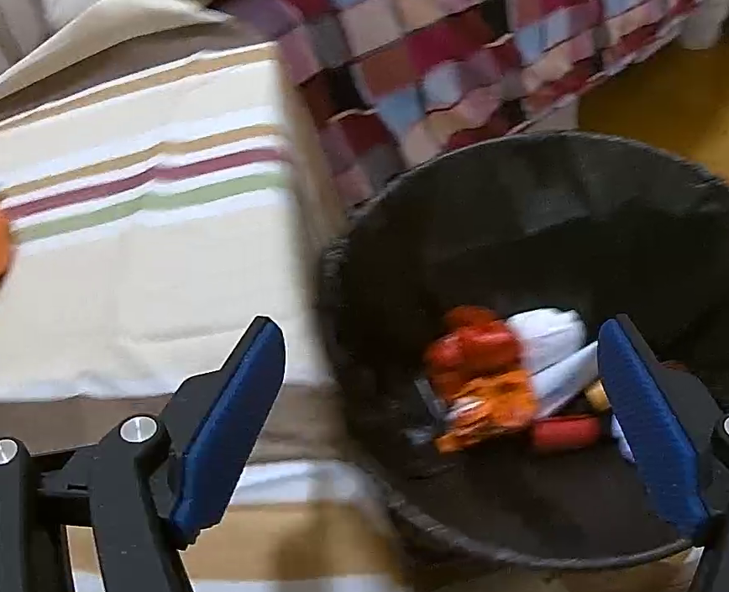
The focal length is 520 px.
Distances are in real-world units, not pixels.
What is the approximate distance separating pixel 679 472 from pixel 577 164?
285mm

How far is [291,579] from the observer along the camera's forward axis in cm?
12.4

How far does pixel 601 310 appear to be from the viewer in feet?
1.089

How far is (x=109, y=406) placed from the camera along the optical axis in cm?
16.4

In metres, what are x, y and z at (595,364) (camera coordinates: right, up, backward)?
(0.148, -0.049, -0.315)

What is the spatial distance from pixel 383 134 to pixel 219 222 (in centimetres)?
41.8

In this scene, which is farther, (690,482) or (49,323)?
(49,323)

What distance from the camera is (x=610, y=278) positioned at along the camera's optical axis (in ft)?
1.063

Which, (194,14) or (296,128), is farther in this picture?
(194,14)

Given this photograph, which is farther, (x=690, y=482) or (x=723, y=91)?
(x=723, y=91)

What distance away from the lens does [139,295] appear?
19.3cm

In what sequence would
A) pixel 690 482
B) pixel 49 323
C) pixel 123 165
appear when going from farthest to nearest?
pixel 123 165
pixel 49 323
pixel 690 482

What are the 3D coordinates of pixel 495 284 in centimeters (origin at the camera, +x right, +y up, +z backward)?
(8.8, 0.7, -34.4)

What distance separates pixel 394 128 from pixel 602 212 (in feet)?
1.114

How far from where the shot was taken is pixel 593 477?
28.0 centimetres

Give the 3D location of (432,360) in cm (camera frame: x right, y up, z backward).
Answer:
(4.4, -4.3, -33.8)

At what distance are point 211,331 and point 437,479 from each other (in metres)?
0.176

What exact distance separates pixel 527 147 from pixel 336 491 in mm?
260

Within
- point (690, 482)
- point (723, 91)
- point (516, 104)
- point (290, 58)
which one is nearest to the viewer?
point (690, 482)

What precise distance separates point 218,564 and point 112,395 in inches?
2.82

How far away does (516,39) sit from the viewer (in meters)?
0.641

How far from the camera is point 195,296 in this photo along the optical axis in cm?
18.7

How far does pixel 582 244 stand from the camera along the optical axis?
32.3 cm
